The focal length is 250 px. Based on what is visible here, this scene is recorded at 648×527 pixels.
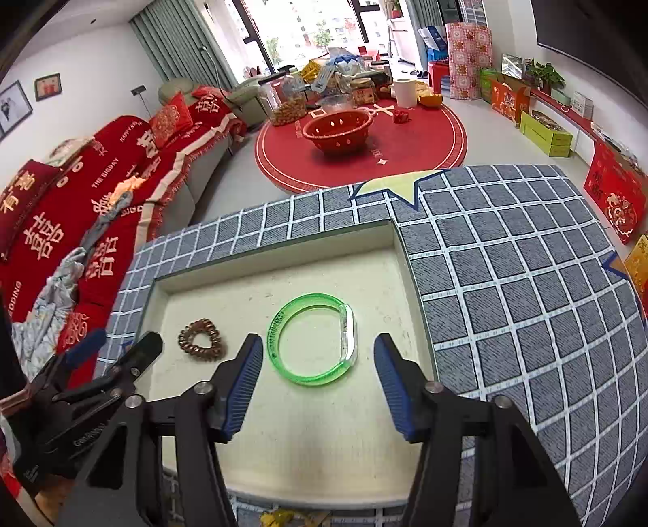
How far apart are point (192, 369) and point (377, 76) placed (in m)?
1.097

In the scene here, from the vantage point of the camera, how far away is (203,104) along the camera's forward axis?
143.9 centimetres

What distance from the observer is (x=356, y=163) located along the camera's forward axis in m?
0.525

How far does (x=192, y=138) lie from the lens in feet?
4.213

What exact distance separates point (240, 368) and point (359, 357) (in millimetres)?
110

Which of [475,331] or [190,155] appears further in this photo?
[190,155]

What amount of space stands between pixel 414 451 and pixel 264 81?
1054mm

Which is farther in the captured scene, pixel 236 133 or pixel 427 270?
pixel 236 133

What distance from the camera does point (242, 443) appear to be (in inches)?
6.39

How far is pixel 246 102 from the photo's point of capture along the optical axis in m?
1.735

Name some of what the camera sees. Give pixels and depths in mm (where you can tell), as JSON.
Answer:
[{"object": "checked cloth", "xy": [506, 283], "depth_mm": 170}, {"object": "clear green bangle", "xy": [311, 340]}, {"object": "cream tray", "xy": [324, 446], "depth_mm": 148}, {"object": "brown spiral hair tie", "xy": [201, 340]}]

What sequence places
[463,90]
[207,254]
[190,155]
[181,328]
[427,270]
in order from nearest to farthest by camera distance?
[427,270], [181,328], [207,254], [190,155], [463,90]

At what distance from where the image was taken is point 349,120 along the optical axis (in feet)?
1.902

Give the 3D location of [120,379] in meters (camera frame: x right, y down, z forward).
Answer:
(-0.113, 0.059, 0.100)

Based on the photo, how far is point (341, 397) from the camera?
0.165 metres

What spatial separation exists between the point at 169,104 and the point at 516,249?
223.2 cm

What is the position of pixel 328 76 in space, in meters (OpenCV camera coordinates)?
(0.044, -0.815, 0.769)

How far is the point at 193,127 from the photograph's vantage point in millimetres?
1391
